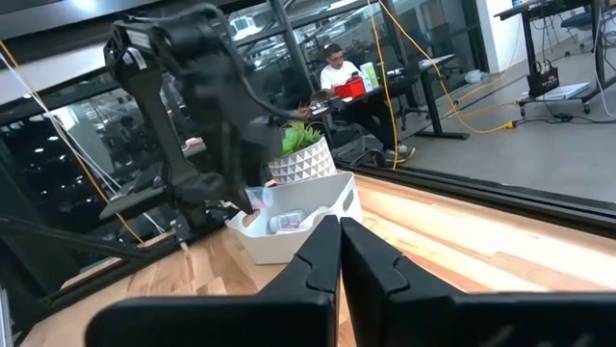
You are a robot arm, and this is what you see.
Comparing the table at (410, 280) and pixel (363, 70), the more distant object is pixel (363, 70).
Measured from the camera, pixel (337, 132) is 3.41 m away.
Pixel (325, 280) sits 0.06 m from the camera.
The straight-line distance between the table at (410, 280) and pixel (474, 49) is 5.34 m.
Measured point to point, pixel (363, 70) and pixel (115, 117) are 2.36 m apart.
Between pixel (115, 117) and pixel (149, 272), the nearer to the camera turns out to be pixel (149, 272).
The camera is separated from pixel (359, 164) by 0.77 m.
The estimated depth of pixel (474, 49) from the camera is 4.50 m.
